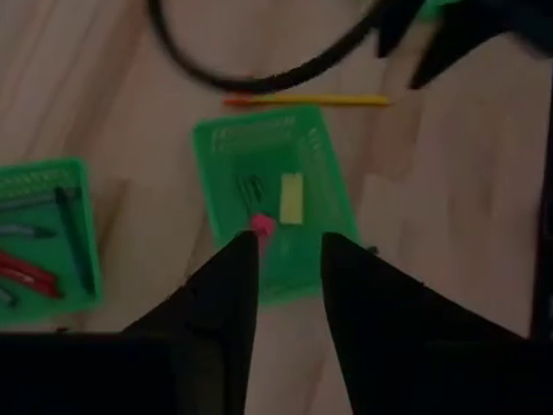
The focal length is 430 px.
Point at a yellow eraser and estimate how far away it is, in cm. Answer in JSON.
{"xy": [293, 179], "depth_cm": 40.1}
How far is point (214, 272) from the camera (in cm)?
8.0
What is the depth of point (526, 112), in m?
0.47
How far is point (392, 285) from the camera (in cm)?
7.5
